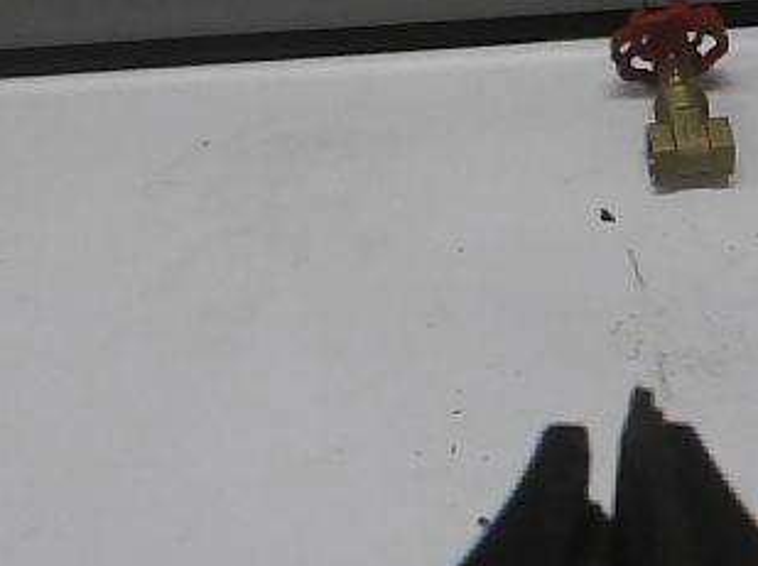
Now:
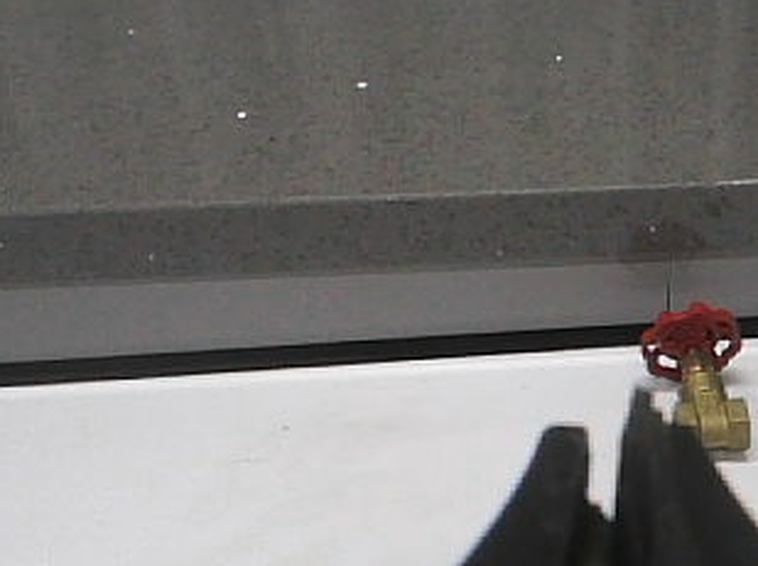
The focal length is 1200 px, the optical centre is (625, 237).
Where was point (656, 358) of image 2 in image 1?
[628, 61]
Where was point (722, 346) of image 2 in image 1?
[706, 45]
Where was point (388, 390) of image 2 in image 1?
[320, 95]
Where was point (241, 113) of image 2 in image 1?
out of view
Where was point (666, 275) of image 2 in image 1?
out of view
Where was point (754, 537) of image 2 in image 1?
on the gripper
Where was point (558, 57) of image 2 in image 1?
out of view
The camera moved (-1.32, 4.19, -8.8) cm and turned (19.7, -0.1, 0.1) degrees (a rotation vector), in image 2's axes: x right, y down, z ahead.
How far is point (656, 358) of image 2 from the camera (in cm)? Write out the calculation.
Same point in image 1: (628, 61)
Lens distortion: small
Without the rotation = (628, 61) rotated by (-19.7, 0.1, -0.1) degrees = (630, 478)
Disparity in y = 478 - 358 = 120 px
Pixels from centre = 478 - 237 = 241 px
Depth = (focal length · move down - pixels from centre · move ahead) / disparity = (1200 · 4.19 - 241 · (-8.8)) / 120 = (5028 - (-2120.8)) / 120 = 7148.8 / 120 = 59.6 cm
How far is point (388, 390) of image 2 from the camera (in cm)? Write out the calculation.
Same point in image 1: (320, 95)
Lens distortion: small
Without the rotation = (320, 95) rotated by (-19.7, 0.1, -0.1) degrees = (317, 513)
Disparity in y = 513 - 390 = 123 px
Pixels from centre = 513 - 237 = 276 px
Depth = (focal length · move down - pixels from centre · move ahead) / disparity = (1200 · 4.19 - 276 · (-8.8)) / 123 = (5028 - (-2428.8)) / 123 = 7456.8 / 123 = 60.6 cm
